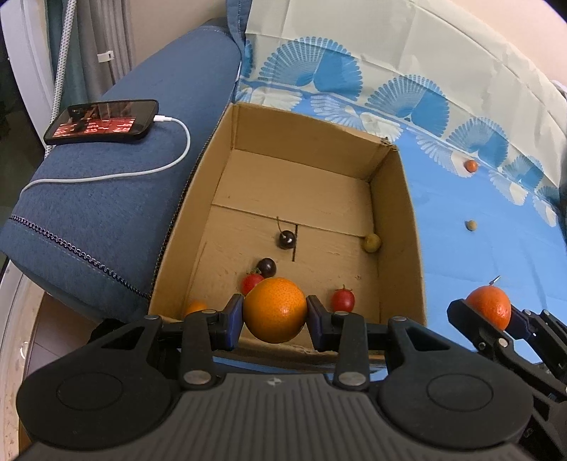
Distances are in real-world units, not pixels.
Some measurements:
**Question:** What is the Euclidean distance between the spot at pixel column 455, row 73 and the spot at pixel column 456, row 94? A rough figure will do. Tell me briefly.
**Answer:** Somewhere around 7 cm.

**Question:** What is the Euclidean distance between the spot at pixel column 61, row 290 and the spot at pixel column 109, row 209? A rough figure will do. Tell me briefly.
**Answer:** Somewhere around 10 cm.

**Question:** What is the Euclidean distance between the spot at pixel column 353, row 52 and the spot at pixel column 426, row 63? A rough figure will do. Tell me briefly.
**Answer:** Somewhere around 21 cm.

